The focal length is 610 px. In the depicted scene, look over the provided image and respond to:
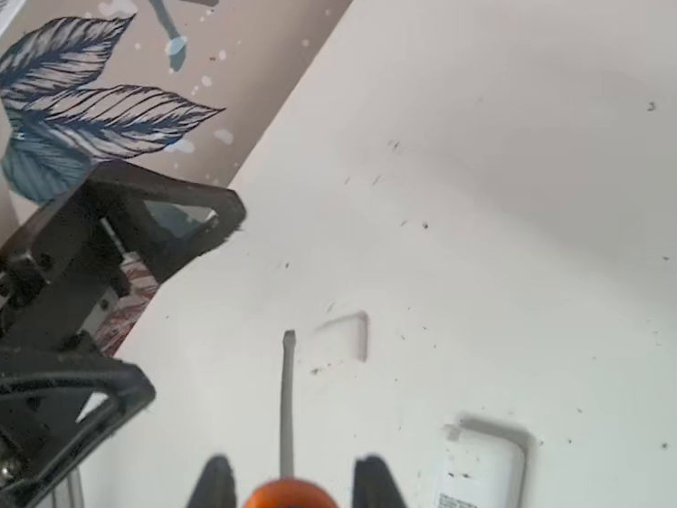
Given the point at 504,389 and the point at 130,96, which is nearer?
the point at 504,389

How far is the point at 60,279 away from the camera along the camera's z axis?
281 mm

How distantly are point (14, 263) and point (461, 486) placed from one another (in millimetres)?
275

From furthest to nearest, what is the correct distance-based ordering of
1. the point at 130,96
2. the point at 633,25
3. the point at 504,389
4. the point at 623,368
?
the point at 130,96, the point at 633,25, the point at 504,389, the point at 623,368

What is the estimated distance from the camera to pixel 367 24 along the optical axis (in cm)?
69.4

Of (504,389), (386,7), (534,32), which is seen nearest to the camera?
(504,389)

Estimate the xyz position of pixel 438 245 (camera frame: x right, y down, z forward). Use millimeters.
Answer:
(77, -10, 496)

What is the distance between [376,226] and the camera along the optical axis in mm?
551

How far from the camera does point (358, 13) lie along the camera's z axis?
2.364 ft

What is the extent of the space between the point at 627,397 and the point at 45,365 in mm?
301

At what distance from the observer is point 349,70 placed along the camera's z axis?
0.683 meters

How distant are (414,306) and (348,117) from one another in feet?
0.791

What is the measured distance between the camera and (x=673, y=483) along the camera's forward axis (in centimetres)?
33.6

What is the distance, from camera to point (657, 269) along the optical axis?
1.235 feet

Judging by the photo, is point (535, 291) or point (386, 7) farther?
point (386, 7)

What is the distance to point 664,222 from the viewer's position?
382 mm

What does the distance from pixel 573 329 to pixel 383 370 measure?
146mm

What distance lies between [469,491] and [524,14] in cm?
36.4

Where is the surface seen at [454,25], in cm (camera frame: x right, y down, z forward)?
(11.4, -21.4, 58.6)

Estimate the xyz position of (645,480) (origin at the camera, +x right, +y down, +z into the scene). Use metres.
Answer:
(0.154, 0.102, 0.345)

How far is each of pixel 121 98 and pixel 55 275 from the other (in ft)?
1.682

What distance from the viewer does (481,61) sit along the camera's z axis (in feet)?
1.770

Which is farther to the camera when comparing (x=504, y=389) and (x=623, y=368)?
(x=504, y=389)
